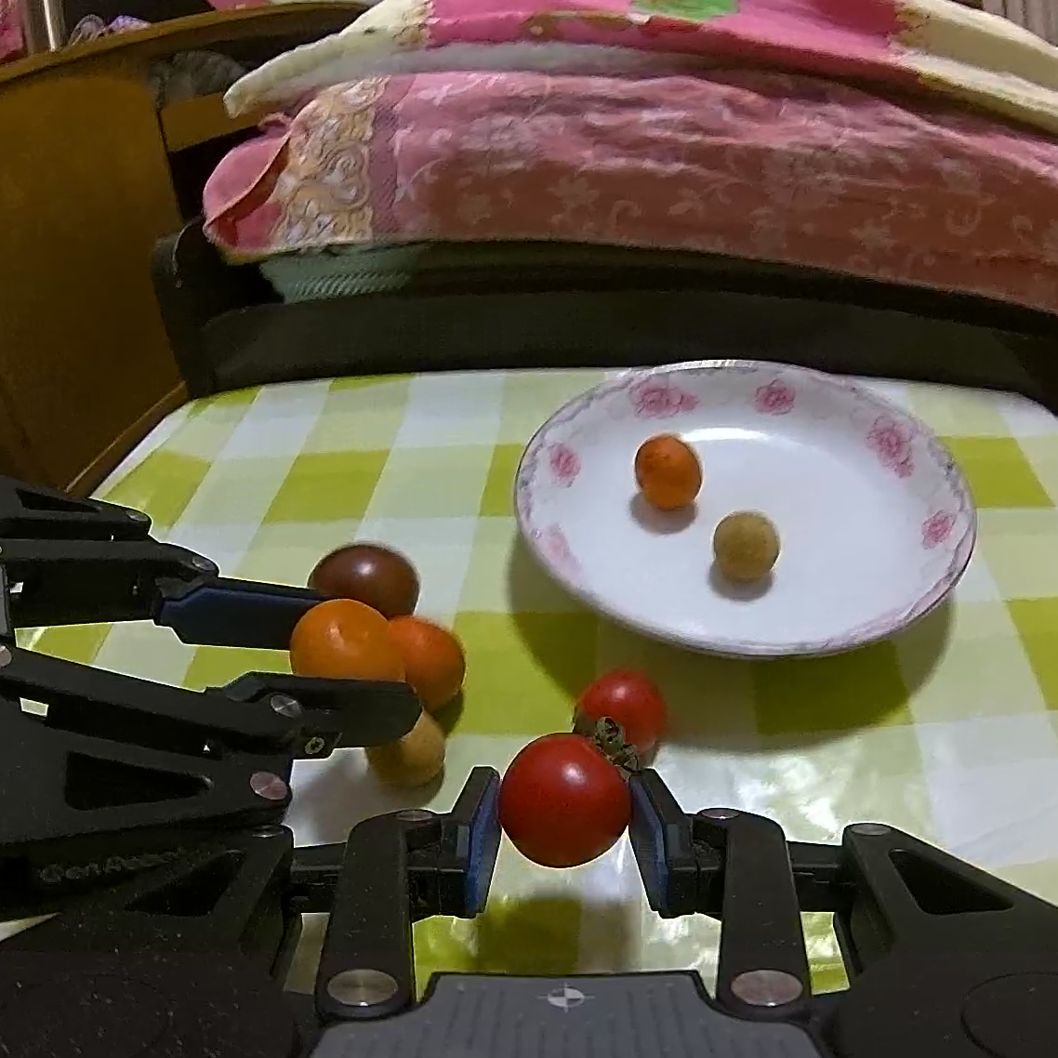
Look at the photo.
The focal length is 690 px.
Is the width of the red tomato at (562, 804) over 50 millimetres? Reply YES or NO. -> NO.
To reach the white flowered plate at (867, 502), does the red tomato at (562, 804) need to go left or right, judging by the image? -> right
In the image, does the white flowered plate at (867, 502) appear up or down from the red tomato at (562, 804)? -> up
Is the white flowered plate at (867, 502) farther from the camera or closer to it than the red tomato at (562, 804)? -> farther
